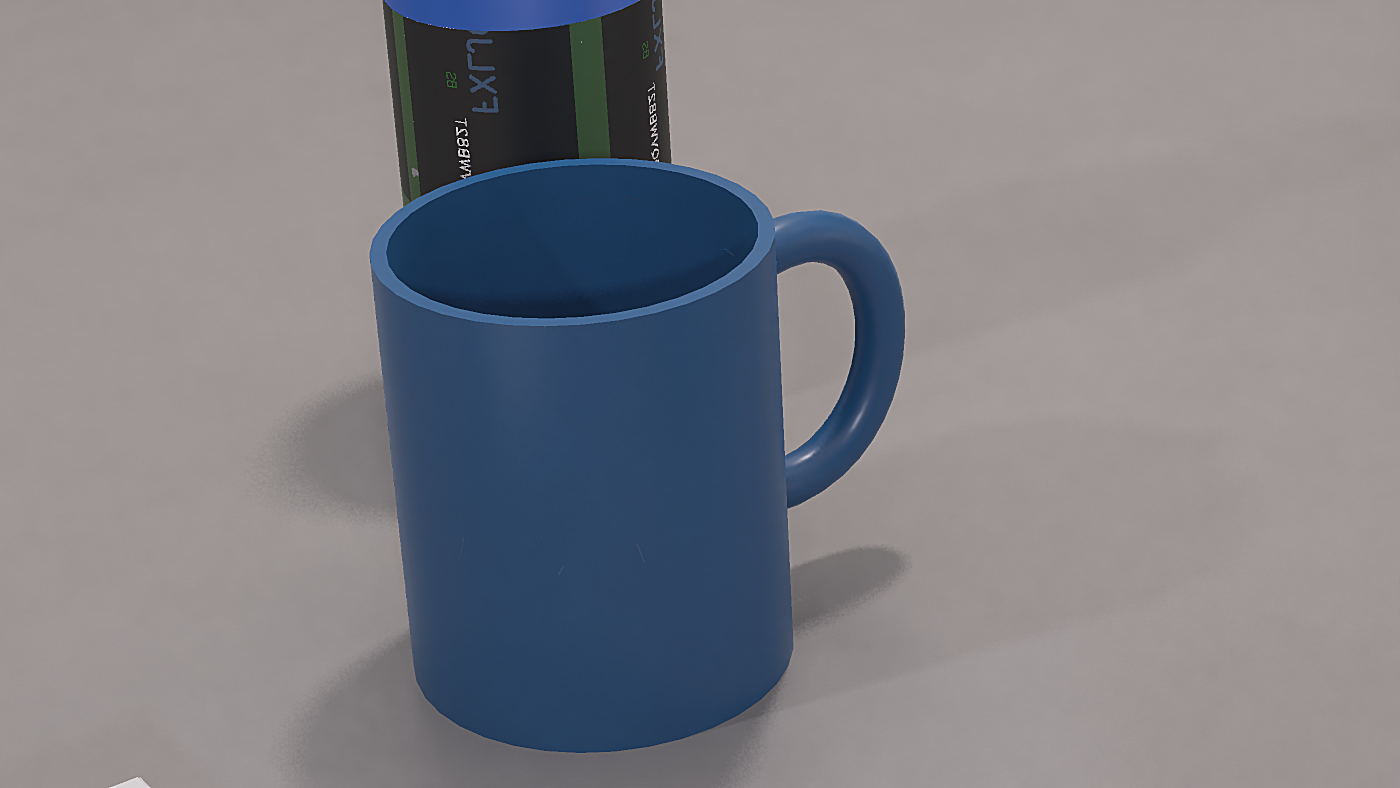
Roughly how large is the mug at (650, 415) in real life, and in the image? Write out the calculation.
Actual size ≈ 10.9 cm
Edges: (623, 159), (685, 737)
Size in pixels = sqrt((685 - 623)^2 + (737 - 159)^2) = 581 px
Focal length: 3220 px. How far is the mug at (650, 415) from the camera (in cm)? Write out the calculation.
Depth = focal length * actual size / size in pixels = 3220 * 10.9 / 581 = 60.4 cm
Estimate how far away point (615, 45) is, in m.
0.647
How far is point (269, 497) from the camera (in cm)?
67.5
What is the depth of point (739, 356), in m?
0.562
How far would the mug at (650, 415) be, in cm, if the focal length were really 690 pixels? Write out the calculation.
Depth = focal length * actual size / size in pixels = 690 * 10.9 / 581 = 12.9 cm
